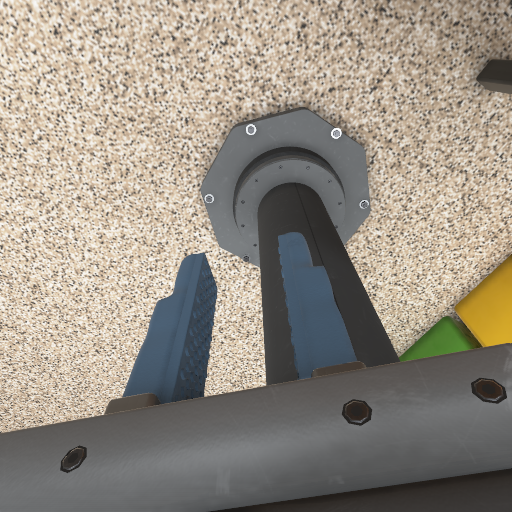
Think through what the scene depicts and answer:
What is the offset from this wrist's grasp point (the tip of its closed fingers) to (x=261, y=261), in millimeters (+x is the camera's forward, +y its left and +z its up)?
(518, -14, -7)

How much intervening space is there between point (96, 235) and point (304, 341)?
111.3 centimetres

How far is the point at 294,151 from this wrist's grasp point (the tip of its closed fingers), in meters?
0.77

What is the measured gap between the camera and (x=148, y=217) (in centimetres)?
106.0

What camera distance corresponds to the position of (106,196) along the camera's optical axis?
3.364 feet

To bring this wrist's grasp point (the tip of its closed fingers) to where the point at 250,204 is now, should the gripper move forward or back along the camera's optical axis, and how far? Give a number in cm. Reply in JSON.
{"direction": "forward", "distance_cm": 74.2}

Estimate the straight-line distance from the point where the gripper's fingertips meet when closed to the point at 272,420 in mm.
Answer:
97

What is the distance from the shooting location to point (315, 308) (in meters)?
0.10

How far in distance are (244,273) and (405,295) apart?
0.55m

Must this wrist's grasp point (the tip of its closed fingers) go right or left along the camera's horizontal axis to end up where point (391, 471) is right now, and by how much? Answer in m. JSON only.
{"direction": "right", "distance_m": 0.023}

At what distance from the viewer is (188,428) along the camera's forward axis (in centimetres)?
6.4

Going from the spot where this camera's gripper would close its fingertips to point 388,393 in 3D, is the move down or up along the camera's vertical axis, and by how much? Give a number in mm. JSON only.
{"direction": "down", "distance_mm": 20}

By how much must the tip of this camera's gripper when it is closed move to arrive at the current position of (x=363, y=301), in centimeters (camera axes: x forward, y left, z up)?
(32.7, -14.8, -5.8)

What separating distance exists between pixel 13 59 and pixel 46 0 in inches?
6.29

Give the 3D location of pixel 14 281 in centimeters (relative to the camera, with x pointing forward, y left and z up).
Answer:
(116.3, 78.3, -8.3)

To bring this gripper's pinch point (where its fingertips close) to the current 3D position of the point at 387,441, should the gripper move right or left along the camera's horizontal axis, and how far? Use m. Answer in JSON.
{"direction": "right", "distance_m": 0.024}

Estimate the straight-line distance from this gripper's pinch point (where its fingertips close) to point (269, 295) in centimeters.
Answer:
39.5

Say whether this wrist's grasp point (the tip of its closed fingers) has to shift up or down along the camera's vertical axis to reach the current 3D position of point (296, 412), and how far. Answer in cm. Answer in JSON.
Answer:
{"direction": "down", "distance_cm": 2.4}

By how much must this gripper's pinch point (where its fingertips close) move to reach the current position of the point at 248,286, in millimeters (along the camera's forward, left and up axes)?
(1035, 21, -98)

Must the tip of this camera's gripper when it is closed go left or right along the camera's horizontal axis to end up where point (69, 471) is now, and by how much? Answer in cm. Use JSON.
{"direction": "left", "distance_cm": 2.8}
